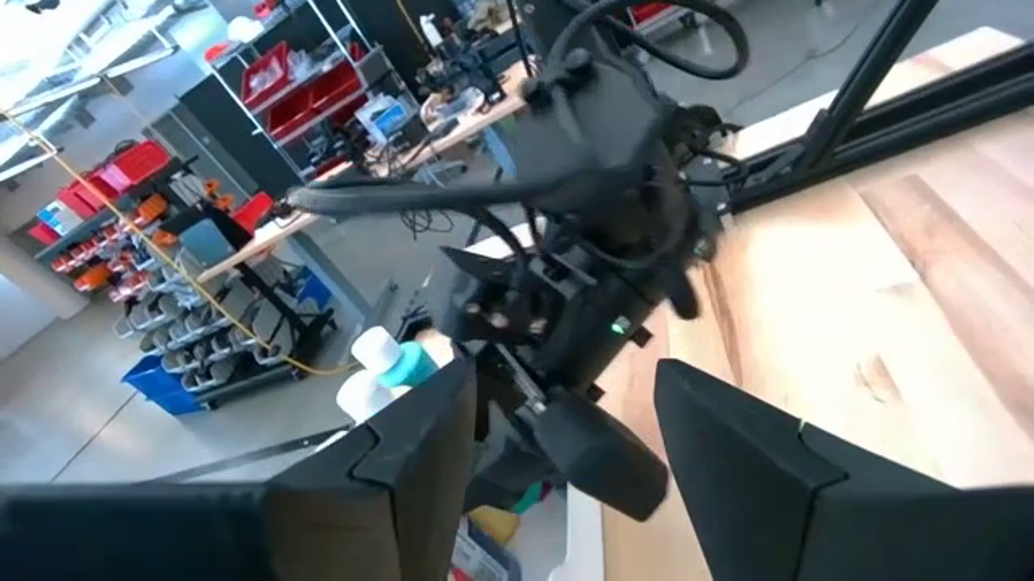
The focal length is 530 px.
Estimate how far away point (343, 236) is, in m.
4.634
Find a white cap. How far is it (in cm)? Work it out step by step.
Position in the image: (375, 347)
Opposite edges: (361, 334), (391, 365)
Size in pixels = sqrt((391 - 361)^2 + (365 - 334)^2) = 43 px
True size: about 3.1 cm
Distance from the camera = focal length * true size / size in pixels = 530 * 3.1 / 43 = 38.2 cm
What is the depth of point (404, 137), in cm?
208.6
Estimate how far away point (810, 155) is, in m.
0.496
